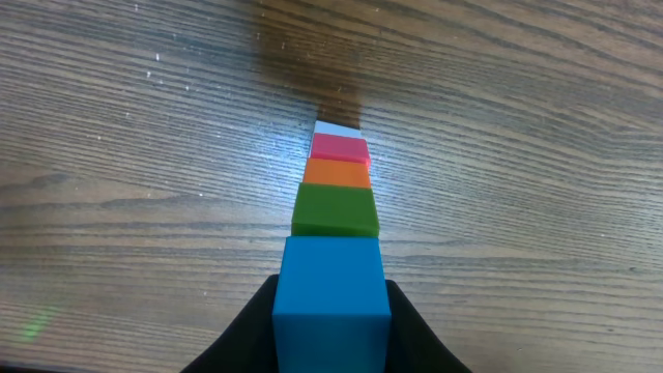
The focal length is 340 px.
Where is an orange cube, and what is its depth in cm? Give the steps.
Location: (329, 172)
Endpoints: (305, 170), (369, 176)
Apparent size = sqrt((369 - 305)^2 + (176 - 170)^2) = 64 px
Physical size: about 2.4 cm
Distance from the camera = focal length * physical size / apparent size = 340 * 2.4 / 64 = 12.8 cm
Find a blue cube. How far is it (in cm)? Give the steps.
Location: (329, 314)
Endpoints: (275, 304), (388, 304)
Apparent size = 388 - 275 = 113 px
Physical size: about 2.5 cm
Distance from the camera = focal length * physical size / apparent size = 340 * 2.5 / 113 = 7.5 cm
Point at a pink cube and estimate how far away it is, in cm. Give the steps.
Location: (337, 148)
Endpoints: (312, 144), (367, 153)
Apparent size = sqrt((367 - 312)^2 + (153 - 144)^2) = 56 px
Physical size: about 2.4 cm
Distance from the camera = focal length * physical size / apparent size = 340 * 2.4 / 56 = 14.6 cm
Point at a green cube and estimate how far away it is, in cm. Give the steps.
Location: (335, 208)
Endpoints: (294, 209), (375, 210)
Apparent size = sqrt((375 - 294)^2 + (210 - 209)^2) = 81 px
Physical size: about 2.4 cm
Distance from the camera = focal length * physical size / apparent size = 340 * 2.4 / 81 = 10.1 cm
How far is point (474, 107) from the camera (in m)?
0.187
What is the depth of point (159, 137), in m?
0.197
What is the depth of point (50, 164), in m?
0.206
